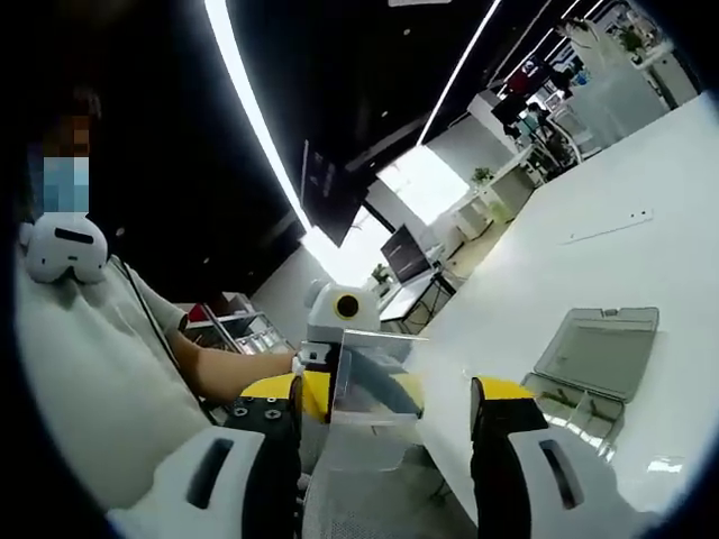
deeper object, the point at (x=451, y=255) vs the point at (x=499, y=341) = The point at (x=451, y=255).
deeper object, the point at (x=361, y=111) vs the point at (x=426, y=121) = The point at (x=426, y=121).
deeper object, the point at (x=369, y=261) vs the point at (x=361, y=100) = The point at (x=369, y=261).
the point at (x=361, y=111)–the point at (x=499, y=341) distance = 11.6 ft.
the point at (x=299, y=143) camera depth = 8.5 ft.
distance the point at (x=361, y=100) to the point at (x=451, y=255) = 11.7 ft.
